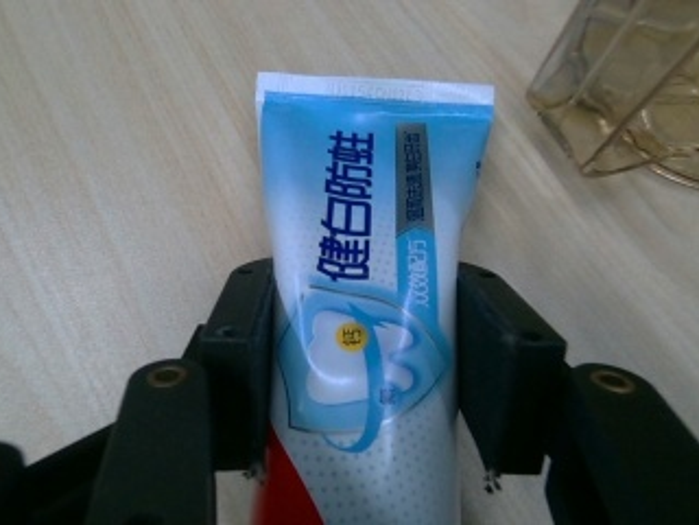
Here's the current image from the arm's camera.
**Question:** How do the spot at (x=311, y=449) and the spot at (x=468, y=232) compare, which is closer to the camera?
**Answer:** Going with the spot at (x=311, y=449).

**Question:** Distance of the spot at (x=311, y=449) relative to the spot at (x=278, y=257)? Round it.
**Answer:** 3cm

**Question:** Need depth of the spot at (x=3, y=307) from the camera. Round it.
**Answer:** Its depth is about 11cm.

